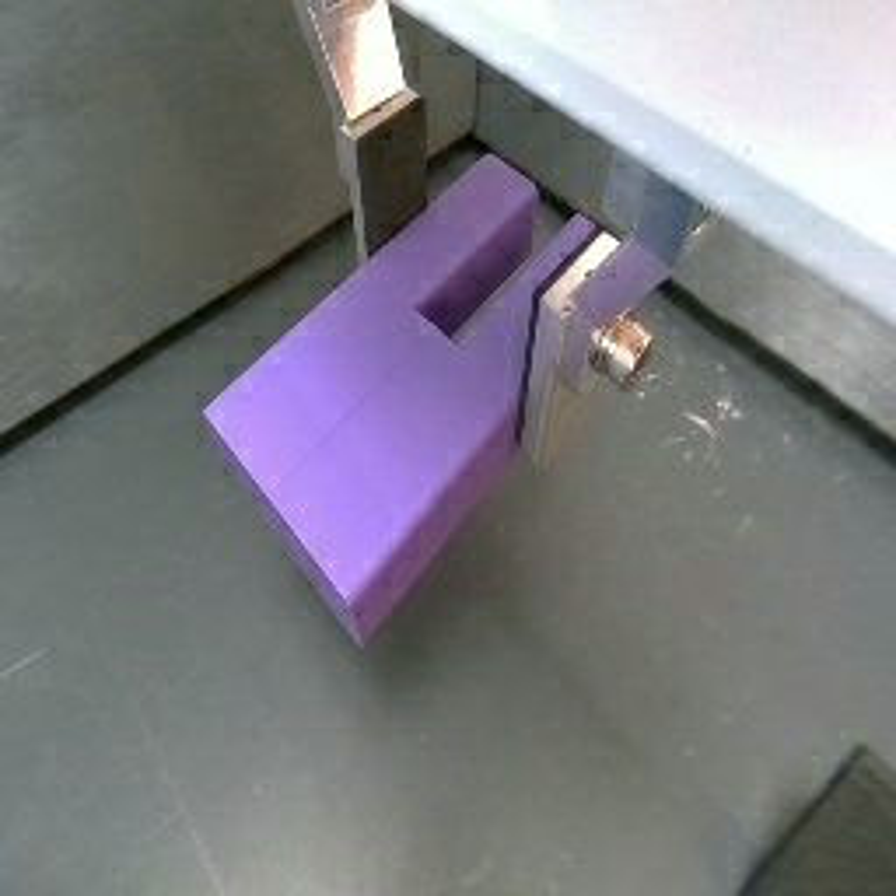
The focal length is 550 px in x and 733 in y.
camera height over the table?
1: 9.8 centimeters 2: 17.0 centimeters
2
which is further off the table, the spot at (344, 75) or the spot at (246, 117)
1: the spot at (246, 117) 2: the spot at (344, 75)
2
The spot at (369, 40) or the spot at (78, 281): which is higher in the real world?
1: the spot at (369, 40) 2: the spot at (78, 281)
1
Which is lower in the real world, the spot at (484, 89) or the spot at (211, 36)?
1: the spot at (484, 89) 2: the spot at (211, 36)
1
